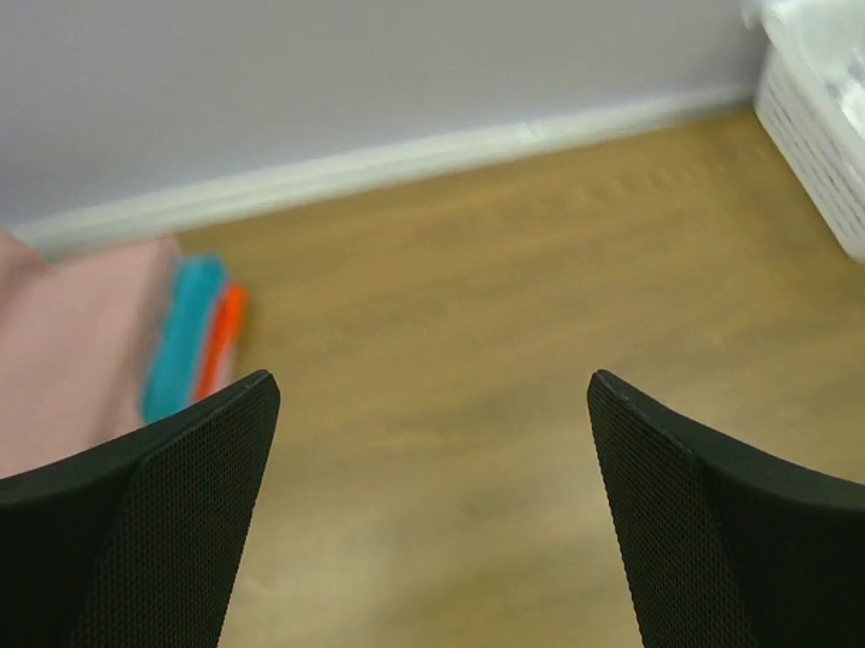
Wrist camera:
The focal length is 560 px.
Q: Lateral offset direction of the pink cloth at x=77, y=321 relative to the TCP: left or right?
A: Left for the pink cloth at x=77, y=321.
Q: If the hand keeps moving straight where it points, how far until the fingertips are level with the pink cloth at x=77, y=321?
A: 15.5 cm forward.
